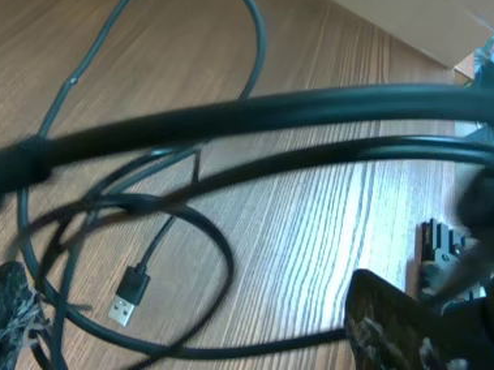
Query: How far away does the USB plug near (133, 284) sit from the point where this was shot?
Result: I'd say 0.431 m.
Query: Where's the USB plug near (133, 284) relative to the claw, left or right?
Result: Left for the USB plug near (133, 284).
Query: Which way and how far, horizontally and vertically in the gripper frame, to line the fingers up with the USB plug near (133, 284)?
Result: It's 0.061 m left and 0.253 m down.
